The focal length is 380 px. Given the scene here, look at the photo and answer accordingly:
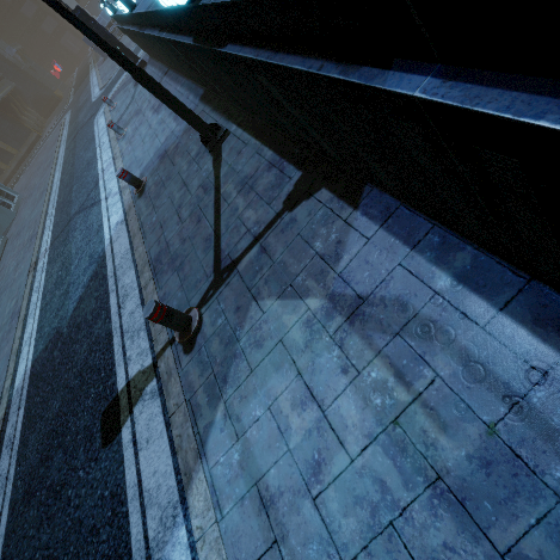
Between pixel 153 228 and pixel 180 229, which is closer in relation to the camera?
pixel 180 229

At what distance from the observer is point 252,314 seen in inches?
162

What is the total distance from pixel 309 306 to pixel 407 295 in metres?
0.95

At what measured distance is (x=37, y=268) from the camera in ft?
39.8

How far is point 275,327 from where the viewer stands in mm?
3796

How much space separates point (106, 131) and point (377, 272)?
1503cm

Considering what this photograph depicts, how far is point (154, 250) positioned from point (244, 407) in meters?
3.82

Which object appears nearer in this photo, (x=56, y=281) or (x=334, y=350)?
(x=334, y=350)

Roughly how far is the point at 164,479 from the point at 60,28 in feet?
249

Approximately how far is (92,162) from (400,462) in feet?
47.8

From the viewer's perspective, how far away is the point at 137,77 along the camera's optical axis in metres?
5.64

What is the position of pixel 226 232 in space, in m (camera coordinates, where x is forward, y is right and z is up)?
(5.18, -0.74, 0.67)

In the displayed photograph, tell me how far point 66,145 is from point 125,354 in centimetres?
2059

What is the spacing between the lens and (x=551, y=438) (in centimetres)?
210

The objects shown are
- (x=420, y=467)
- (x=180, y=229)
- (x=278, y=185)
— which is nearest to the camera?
(x=420, y=467)

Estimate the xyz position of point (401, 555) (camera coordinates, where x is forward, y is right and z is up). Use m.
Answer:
(2.35, 0.70, -1.57)

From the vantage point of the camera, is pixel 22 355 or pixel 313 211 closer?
pixel 313 211

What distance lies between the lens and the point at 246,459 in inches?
133

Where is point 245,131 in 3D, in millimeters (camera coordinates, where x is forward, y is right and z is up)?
(6129, -579, 2469)

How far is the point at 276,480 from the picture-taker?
3.11 meters

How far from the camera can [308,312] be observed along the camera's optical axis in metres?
3.58

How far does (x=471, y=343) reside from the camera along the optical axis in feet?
8.32

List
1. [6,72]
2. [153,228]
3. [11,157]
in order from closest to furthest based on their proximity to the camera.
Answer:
[153,228] < [11,157] < [6,72]
